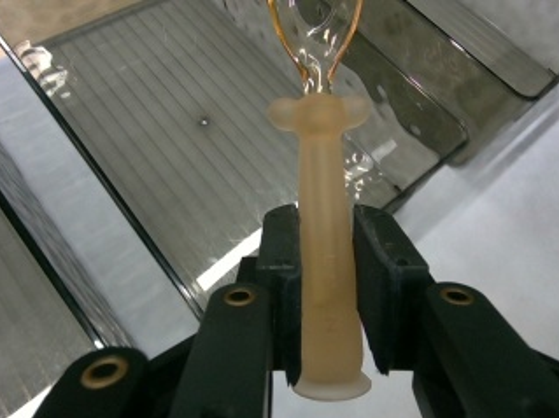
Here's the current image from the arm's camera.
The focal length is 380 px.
<question>Estimate the camera's range to the spot at (91,294). Measure in centimetres.</question>
<answer>The camera is 20.2 centimetres from the spot at (91,294).</answer>
<question>What is the distance between the spot at (267,27) and the amber plastic spoon at (325,254), measured point to point? Measure in centimetres.</question>
<answer>Somewhere around 24.2 centimetres.</answer>
<question>Find the real distance, not the image one, between the spot at (91,294) and the spot at (537,172). Measure in centimetres.</question>
<answer>Approximately 30.6 centimetres.</answer>
<question>Which of the amber plastic spoon at (325,254) or the spot at (233,329) is the shorter distance from the camera?</question>
<answer>The spot at (233,329), I think.</answer>
<question>Estimate depth: the spot at (514,175). Measure in centimetres.</question>
<answer>It's roughly 27.0 centimetres from the lens.</answer>
<question>which is deeper the spot at (537,172) or the spot at (440,277)</question>
<answer>the spot at (537,172)</answer>
<question>Quick sanity check: the spot at (202,172) more than 40 centimetres out from the camera?</question>
<answer>No</answer>
